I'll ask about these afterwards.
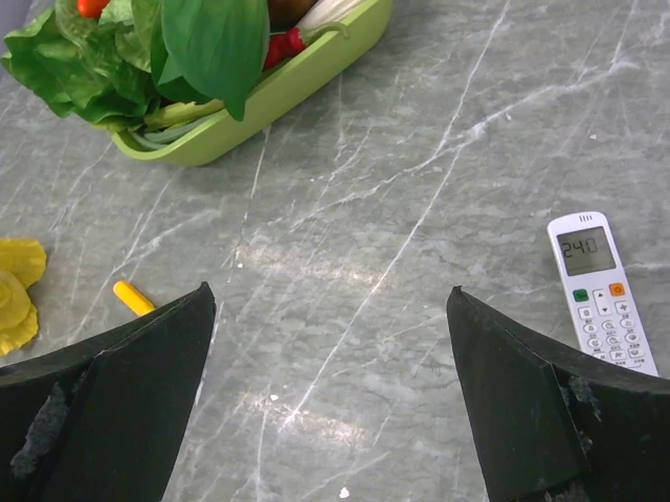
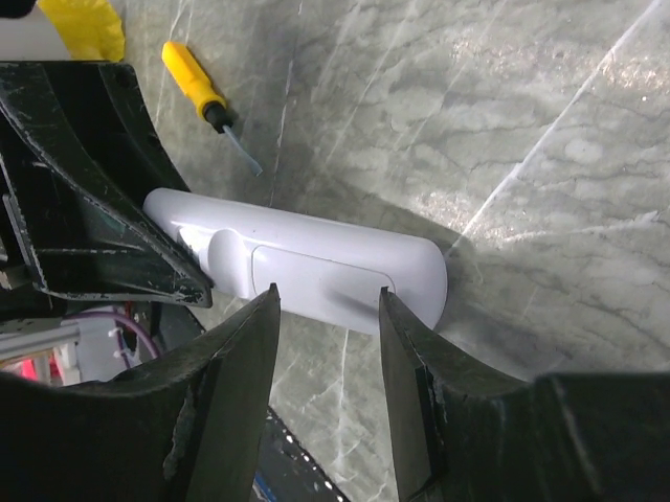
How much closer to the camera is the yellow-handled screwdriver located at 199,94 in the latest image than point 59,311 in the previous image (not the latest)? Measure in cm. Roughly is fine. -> 25 cm
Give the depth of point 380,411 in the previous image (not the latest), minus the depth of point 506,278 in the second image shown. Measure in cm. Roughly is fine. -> 23 cm
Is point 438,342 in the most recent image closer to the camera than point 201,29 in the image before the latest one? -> yes
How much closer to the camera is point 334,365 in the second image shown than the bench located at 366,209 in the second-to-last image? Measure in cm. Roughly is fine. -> 20 cm
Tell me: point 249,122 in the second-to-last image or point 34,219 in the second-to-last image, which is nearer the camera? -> point 249,122 in the second-to-last image
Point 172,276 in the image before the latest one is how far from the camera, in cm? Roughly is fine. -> 47 cm
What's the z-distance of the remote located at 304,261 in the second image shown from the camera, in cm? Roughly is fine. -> 16 cm
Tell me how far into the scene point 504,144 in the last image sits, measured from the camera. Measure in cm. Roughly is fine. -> 14 cm
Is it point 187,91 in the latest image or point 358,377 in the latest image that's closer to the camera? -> point 358,377 in the latest image
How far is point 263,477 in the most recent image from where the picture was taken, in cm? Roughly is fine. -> 29 cm
